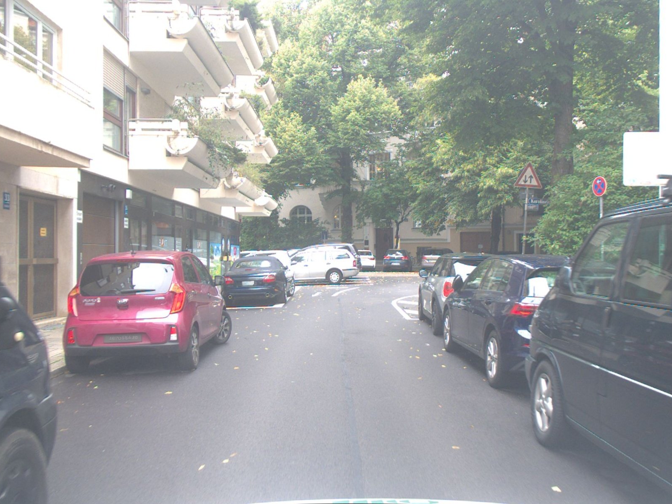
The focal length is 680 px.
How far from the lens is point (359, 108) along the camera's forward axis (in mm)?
42572

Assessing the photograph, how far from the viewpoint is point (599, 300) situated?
188 inches

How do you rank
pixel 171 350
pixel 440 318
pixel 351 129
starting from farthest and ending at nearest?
pixel 351 129, pixel 440 318, pixel 171 350

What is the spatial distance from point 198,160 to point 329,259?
463 inches

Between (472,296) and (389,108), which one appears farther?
(389,108)

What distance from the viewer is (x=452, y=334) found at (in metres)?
10.2

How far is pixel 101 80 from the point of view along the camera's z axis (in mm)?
14880

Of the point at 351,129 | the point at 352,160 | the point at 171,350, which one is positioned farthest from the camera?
the point at 352,160

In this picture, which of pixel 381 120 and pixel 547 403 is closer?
pixel 547 403

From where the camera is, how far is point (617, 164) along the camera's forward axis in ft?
50.3

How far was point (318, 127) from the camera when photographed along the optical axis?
5223cm

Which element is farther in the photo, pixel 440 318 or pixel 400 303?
pixel 400 303

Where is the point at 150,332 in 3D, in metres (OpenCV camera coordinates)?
(-2.23, 0.92, 8.25)

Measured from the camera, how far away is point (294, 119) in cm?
4340

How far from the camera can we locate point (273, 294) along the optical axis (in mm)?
18401

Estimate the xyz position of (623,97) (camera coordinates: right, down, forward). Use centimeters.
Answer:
(860, -441, 2006)

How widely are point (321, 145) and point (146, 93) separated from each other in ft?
86.4

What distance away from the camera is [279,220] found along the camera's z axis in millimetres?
60808

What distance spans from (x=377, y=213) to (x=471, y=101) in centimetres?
2774

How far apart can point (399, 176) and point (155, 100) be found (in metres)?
28.0

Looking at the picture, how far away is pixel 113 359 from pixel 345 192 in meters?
41.7

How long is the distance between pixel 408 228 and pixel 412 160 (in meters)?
11.1

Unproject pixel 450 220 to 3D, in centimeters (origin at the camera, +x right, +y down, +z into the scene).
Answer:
(723, -188, 4252)
